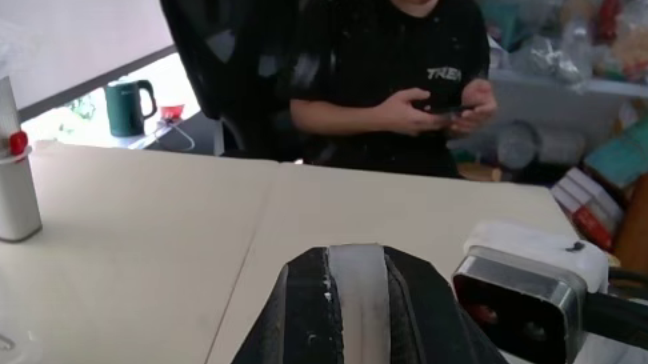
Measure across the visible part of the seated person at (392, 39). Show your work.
True size ≈ 37.8 cm
Opposite edges: (297, 38), (487, 41)
Size in pixels = √((487 − 297)² + (41 − 38)²) = 190 px
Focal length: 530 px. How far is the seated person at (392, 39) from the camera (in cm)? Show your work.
Distance from the camera = focal length × true size / size in pixels = 530 × 37.8 / 190 = 105.4 cm
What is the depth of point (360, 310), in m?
0.09
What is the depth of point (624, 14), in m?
1.43
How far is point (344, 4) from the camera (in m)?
0.99
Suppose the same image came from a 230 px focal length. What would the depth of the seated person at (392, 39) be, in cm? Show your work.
Distance from the camera = focal length × true size / size in pixels = 230 × 37.8 / 190 = 45.8 cm
